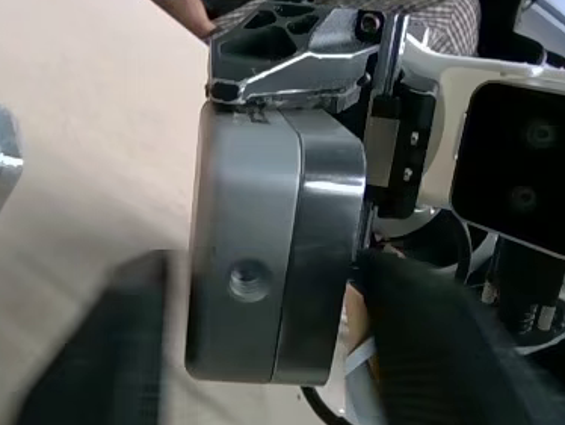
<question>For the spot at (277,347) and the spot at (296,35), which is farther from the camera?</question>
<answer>The spot at (296,35) lies farther out.</answer>
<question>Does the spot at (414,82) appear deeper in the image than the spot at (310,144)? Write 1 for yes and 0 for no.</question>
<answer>1</answer>
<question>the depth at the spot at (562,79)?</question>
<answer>The camera is 15.8 cm from the spot at (562,79).</answer>
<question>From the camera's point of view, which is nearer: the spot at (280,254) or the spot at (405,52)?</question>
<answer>It looks like the spot at (280,254) is nearer.</answer>
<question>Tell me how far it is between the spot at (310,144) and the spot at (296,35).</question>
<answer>Just about 4.1 cm.</answer>
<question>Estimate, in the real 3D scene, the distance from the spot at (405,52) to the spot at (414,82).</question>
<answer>Roughly 1.1 cm.</answer>
